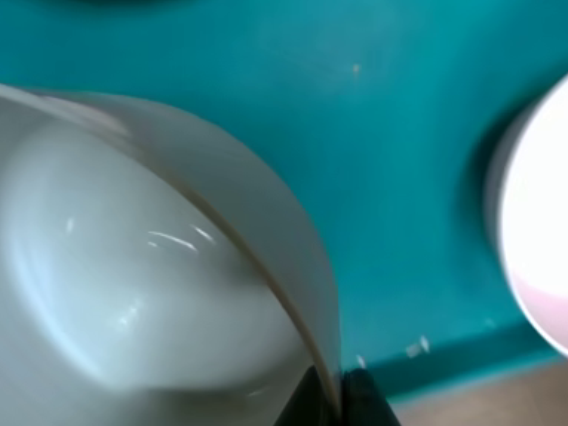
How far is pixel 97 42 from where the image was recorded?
200 mm

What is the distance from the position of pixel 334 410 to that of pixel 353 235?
0.443 feet

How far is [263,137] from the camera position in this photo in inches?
7.94

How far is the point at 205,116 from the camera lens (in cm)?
20.2

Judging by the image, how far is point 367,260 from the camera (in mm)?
207

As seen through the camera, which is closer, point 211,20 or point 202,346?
point 202,346

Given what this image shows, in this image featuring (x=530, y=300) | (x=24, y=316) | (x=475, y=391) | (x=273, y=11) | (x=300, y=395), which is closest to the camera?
(x=300, y=395)

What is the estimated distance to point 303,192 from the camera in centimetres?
20.5

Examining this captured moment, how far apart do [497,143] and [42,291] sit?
0.571 feet

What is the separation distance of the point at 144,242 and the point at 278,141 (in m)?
0.083

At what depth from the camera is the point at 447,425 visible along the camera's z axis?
0.221 metres

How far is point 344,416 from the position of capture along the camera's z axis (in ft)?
0.252

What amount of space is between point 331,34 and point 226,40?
0.138 feet

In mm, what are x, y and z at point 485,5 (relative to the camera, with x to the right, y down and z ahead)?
(82, -84, 188)

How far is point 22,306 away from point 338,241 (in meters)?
0.117

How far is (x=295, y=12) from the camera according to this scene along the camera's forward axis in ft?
0.633

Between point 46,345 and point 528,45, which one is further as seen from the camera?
point 528,45

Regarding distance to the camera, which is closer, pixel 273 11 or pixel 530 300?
pixel 530 300

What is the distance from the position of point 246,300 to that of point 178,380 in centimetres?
3.4

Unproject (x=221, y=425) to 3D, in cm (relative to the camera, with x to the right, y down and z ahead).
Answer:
(-1.8, 6.1, 14.1)

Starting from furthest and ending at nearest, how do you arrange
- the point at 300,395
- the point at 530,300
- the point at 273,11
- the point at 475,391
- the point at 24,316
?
the point at 475,391, the point at 273,11, the point at 530,300, the point at 24,316, the point at 300,395

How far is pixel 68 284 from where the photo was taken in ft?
0.463

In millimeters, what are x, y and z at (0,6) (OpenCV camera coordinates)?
(-109, -80, 200)
